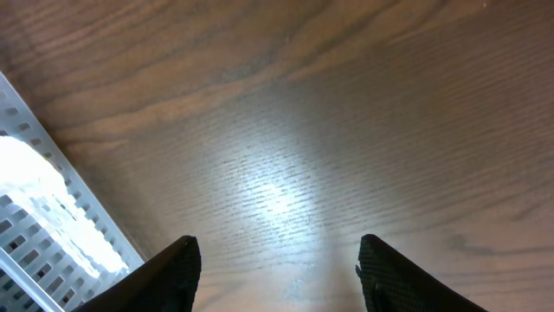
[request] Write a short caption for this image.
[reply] Open black gripper over a wooden surface beside a white perforated basket.
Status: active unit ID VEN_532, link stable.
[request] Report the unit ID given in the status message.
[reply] VEN_532
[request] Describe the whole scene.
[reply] The view looks down on a brown wood-grain surface that is mostly bare, with a bright reflection near the middle. Part of a white or light grey basket with rows of holes or slots enters from the left, and a bright glare covers some of it. Two black gripper fingers reach in from the bottom edge, spread apart with nothing between them.
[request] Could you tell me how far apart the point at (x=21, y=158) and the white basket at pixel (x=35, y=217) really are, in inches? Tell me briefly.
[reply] About 1.9 in.
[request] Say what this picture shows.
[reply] A dark wooden surface seen from above, with part of a white perforated basket at the left and two black gripper fingers at the bottom edge.
